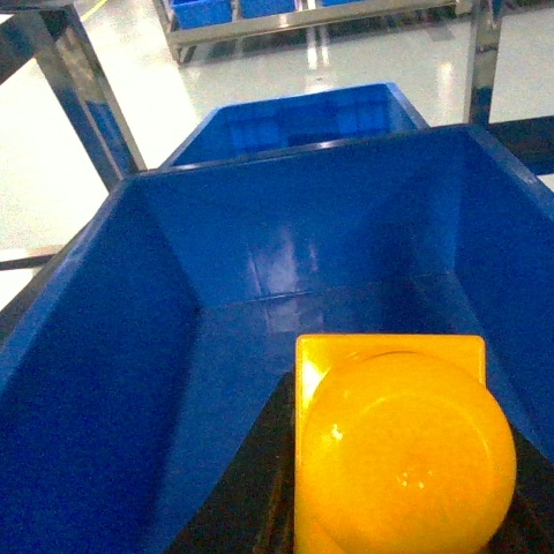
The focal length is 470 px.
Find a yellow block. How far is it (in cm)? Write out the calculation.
Location: (399, 450)
Edges: (294, 443), (514, 443)
Size in pixels = 514 − 294 = 220 px
Real size ≈ 3.1 cm
Distance from the camera = focal length × real size ÷ size in pixels = 470 × 3.1 ÷ 220 = 6.6 cm
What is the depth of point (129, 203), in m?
0.44
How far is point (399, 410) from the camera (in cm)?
6.4
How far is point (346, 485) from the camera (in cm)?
6.3
